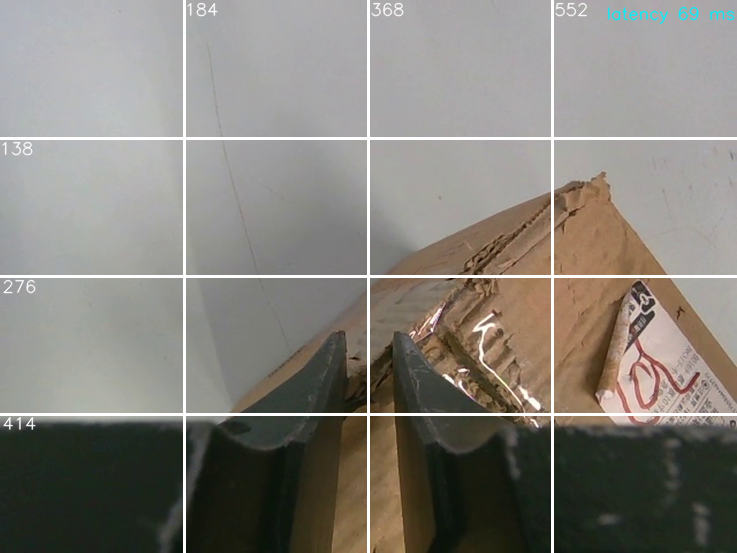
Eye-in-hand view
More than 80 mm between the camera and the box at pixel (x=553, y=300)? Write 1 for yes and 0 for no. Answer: 1
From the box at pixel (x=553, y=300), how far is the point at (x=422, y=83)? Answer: 271 mm
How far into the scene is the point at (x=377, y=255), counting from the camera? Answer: 347 mm
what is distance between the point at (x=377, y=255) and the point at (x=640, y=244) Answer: 195 mm
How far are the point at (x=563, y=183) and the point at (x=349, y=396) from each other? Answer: 336 mm
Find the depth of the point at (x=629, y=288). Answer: 180 mm
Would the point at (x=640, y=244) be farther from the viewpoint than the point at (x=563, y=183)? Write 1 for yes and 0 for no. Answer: 0
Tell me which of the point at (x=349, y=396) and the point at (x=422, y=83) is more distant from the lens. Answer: The point at (x=422, y=83)
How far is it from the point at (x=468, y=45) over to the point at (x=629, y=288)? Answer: 298 mm
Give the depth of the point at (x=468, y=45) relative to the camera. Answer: 392 mm
